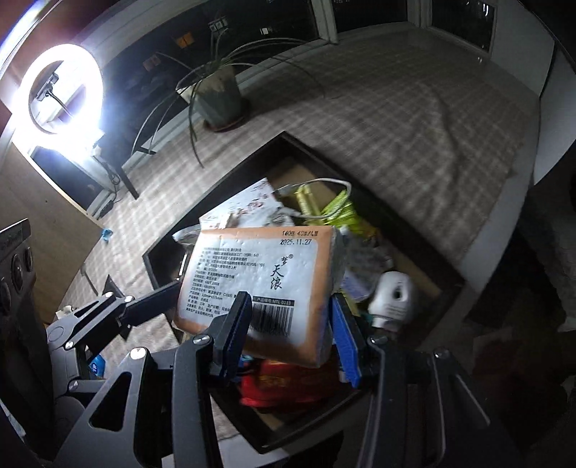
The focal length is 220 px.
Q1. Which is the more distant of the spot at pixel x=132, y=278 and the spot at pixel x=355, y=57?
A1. The spot at pixel x=355, y=57.

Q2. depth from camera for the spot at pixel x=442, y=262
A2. 8.2 inches.

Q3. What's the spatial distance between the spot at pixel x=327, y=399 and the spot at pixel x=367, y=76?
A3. 24.5 inches.

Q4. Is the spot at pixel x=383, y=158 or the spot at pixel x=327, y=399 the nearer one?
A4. The spot at pixel x=327, y=399.

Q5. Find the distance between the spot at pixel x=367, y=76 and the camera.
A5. 15.7 inches.

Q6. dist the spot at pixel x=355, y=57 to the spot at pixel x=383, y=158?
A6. 16.2 inches.

